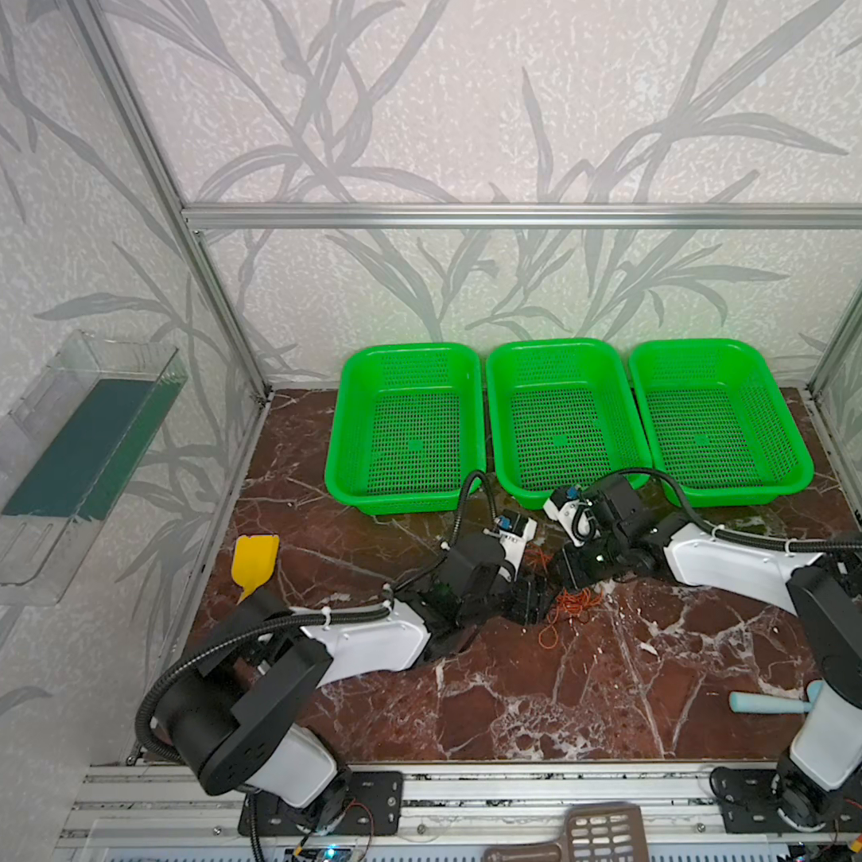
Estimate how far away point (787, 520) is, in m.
1.036
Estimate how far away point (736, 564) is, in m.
0.592
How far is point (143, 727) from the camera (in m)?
0.433
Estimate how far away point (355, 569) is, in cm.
97.2
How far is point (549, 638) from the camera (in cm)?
89.4
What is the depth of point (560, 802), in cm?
76.8
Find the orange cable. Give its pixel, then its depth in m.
(596, 616), 0.920 m
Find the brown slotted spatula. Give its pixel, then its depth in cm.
(603, 849), 72.4 cm
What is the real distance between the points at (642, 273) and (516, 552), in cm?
59.1
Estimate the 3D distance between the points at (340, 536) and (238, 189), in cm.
59.3
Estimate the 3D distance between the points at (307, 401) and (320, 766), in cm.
76.4
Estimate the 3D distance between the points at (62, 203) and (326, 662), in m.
0.693
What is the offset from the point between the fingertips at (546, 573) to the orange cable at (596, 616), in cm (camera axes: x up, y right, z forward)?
-6.9, 7.8, 0.7
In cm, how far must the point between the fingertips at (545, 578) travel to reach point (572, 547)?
8.8
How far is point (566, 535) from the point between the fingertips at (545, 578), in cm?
8.9
